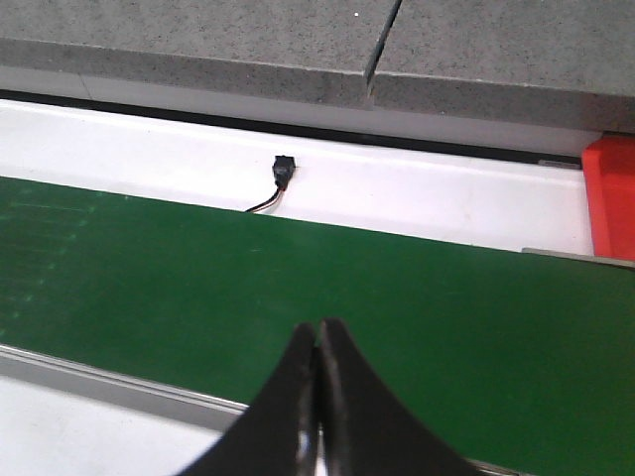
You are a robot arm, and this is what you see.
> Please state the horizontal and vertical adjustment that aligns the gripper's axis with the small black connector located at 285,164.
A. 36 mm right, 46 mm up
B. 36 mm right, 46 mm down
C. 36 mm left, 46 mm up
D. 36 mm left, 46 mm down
D
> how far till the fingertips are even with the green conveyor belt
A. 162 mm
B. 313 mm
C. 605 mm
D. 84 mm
A
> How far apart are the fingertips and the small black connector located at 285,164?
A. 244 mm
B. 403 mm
B
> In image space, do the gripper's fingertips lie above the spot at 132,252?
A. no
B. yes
A
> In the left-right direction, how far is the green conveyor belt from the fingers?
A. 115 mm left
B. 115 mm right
B
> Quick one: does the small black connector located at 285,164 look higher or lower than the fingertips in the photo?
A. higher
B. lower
A
